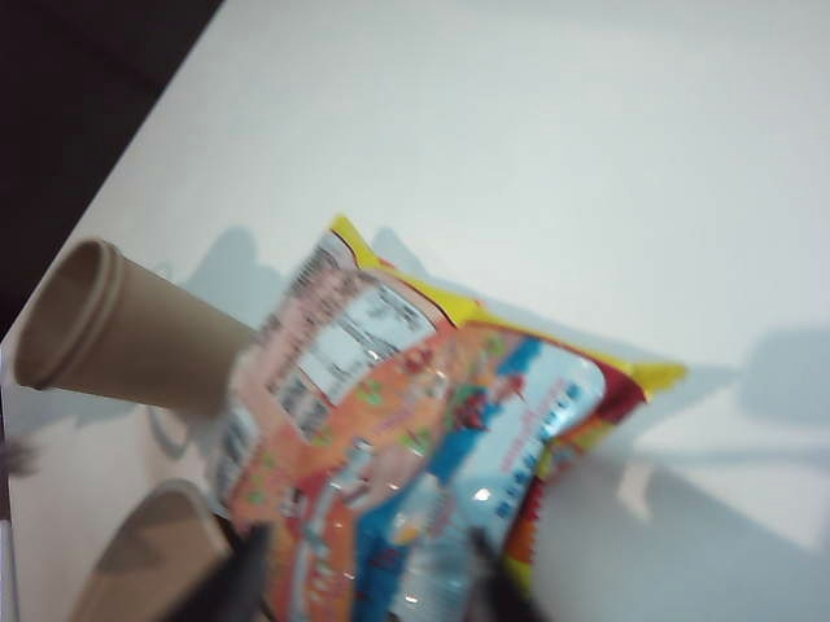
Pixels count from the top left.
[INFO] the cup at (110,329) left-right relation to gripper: left
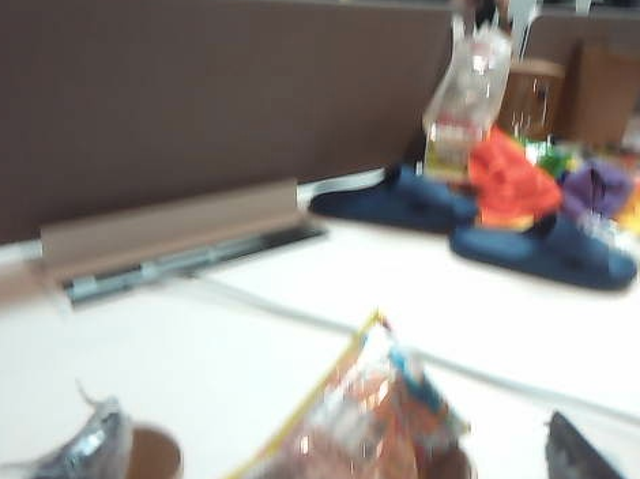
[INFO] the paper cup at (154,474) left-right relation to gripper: left
